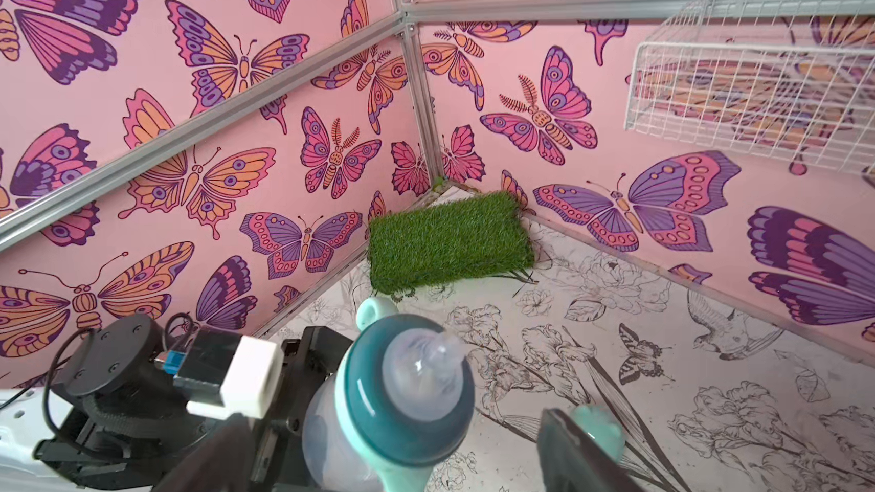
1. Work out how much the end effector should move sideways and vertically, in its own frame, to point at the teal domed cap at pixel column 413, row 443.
Right by 0.8 cm, down by 4.9 cm.
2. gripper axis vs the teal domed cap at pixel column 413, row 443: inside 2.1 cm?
No.
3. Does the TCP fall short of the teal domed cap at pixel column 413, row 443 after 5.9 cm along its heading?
No.
